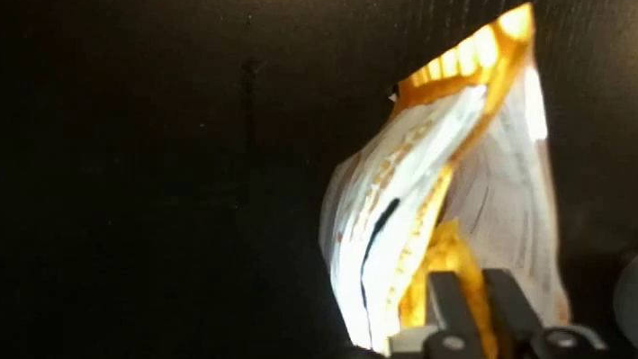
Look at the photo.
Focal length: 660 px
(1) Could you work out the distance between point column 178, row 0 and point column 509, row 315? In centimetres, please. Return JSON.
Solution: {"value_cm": 24.5}
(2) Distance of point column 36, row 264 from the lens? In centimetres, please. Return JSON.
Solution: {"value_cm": 33.9}
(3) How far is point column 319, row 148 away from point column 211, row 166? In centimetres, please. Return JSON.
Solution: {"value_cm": 5.4}
